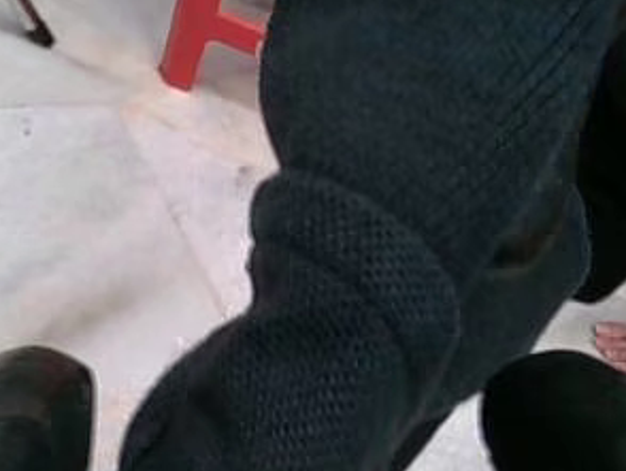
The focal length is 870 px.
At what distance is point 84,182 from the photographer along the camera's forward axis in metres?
1.078

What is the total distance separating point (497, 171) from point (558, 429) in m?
0.027

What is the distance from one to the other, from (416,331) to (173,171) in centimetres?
106.5

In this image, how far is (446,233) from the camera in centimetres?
9.0

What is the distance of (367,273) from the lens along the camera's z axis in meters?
0.083

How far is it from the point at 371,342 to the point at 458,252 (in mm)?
15

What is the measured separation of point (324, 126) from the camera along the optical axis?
0.095 metres

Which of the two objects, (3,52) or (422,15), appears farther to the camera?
(3,52)

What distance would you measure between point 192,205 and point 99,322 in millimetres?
217

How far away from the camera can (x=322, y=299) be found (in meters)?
0.082

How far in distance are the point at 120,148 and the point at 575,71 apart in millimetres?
1076

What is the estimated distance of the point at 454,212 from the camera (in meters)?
0.090

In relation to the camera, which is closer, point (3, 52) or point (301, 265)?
point (301, 265)

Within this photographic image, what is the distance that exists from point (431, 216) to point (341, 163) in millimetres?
11

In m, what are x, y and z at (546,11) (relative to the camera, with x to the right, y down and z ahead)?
(0.023, -0.022, 0.093)

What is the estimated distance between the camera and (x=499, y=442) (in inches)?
3.49

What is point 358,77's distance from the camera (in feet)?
0.317

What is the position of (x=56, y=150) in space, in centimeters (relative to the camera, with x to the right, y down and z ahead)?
(-33.1, -10.9, 109.8)

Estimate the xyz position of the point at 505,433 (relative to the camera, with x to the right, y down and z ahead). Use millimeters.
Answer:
(19, 20, 87)

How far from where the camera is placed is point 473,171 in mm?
91
